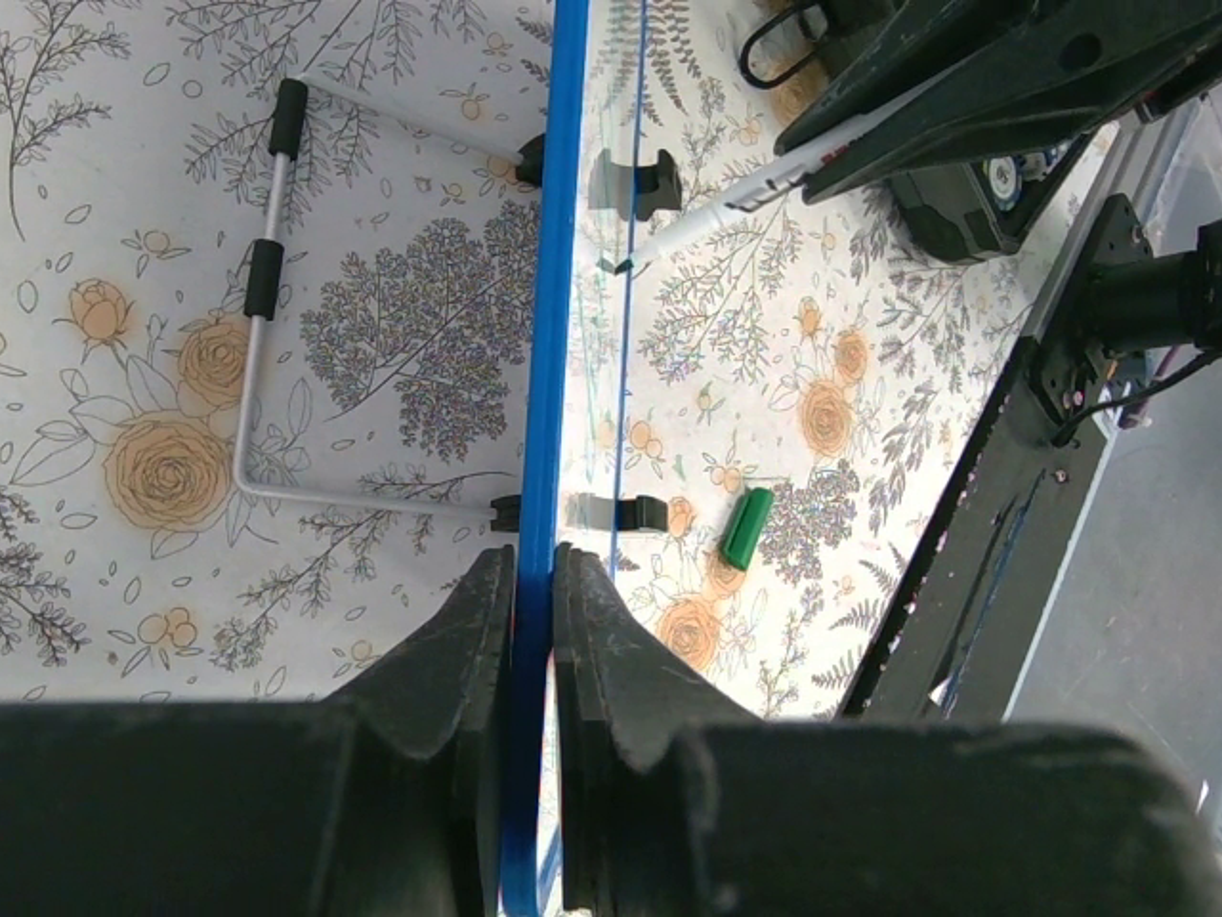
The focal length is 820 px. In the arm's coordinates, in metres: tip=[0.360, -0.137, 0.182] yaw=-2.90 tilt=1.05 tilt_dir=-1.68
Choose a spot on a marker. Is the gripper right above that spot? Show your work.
Marker: pixel (766, 186)
Where the gripper would land: (302, 551)
Gap right in the image ≈ 0.098 m
Gap up in the image ≈ 0.109 m
Image right, in the arm's axes = (cos(yaw), sin(yaw)) = (cos(-2.90), sin(-2.90)) = (-0.971, -0.239)
Image up, in the arm's axes = (-sin(yaw), cos(yaw)) = (0.239, -0.971)
Move = gap right × image right + gap up × image up = 0.098 × (-0.971, -0.239) + 0.109 × (0.239, -0.971) = (-0.069, -0.129) m
Goal = tip + move = (0.360, -0.137) + (-0.069, -0.129) = (0.291, -0.266) m
Distance to move = √((-0.069)² + (-0.129)²) = 0.146 m
Lined up (within 0.02 m)? 0.146 ≥ 0.02, so no
